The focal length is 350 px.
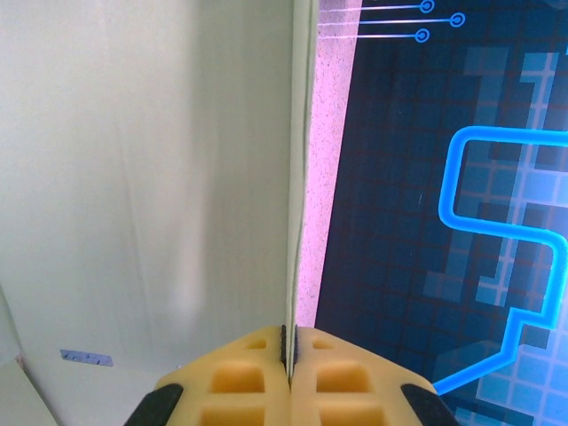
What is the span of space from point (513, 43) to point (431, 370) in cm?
43.0

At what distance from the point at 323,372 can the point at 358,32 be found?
506 mm

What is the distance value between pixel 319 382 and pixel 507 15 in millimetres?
512

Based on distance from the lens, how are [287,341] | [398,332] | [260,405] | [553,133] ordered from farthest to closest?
[398,332] > [553,133] > [287,341] > [260,405]

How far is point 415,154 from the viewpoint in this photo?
462 millimetres

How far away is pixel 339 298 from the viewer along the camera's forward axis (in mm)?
513

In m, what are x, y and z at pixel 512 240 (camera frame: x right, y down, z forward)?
(0.283, 0.029, 0.428)

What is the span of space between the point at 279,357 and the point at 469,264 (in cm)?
44.6

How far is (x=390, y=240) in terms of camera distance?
482mm

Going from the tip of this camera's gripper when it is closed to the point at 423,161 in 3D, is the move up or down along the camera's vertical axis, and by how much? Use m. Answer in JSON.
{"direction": "up", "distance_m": 0.107}

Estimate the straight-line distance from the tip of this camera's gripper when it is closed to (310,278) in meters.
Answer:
0.38

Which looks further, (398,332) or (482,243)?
(398,332)

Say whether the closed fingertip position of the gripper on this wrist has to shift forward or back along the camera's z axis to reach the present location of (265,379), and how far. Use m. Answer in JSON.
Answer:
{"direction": "back", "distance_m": 0.025}

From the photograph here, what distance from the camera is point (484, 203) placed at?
1.433 ft

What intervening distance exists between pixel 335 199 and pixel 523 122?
0.25 metres

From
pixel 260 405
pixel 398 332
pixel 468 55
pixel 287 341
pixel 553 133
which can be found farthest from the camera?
pixel 398 332

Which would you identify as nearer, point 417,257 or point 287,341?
point 287,341

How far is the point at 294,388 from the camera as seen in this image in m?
0.06

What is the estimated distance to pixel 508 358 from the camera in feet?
1.44

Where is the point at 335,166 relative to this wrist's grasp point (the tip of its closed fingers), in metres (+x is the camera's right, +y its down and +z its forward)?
(0.070, -0.105, 0.397)

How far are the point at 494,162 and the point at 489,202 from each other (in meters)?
0.05

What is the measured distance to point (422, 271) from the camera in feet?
1.54

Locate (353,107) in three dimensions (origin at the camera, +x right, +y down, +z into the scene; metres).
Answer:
(0.096, -0.153, 0.487)

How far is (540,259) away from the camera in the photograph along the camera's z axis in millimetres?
418

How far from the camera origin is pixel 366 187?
1.600ft

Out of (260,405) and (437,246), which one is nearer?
(260,405)

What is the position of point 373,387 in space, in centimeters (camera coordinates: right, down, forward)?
(1.6, 3.1, 6.3)
